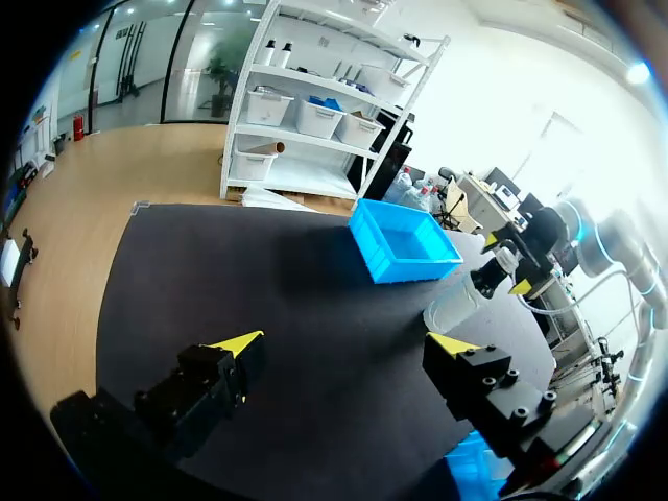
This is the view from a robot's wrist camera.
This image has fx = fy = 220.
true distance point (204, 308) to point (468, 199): 291.2cm
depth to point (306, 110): 109.9cm
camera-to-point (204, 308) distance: 24.6cm
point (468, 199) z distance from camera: 242.4cm
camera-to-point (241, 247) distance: 33.9cm
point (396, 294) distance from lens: 41.1cm
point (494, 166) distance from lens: 233.5cm
